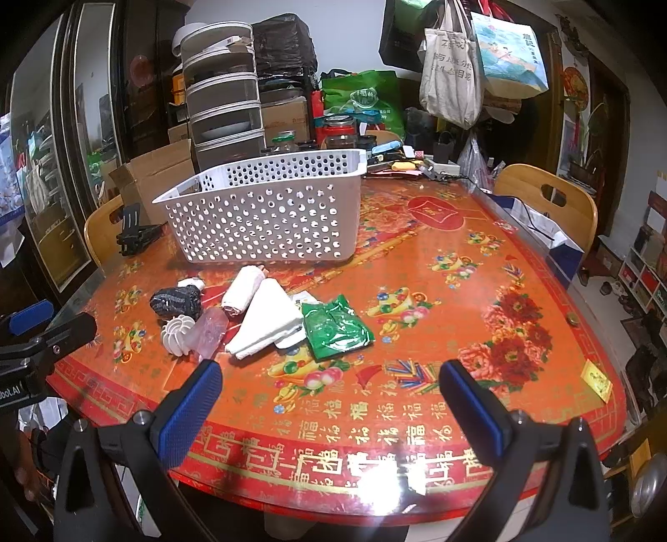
Suppose the robot wants the black folded holder near <135, 234> to leave its view as fast as possible. Should it rotate the camera right or left?
[A] left
[B] right
B

If this photo were cut into a left photo and a right photo, which one, left or right, would the black folded holder near <135, 234> mostly be missing from?
[A] right
[B] left
A

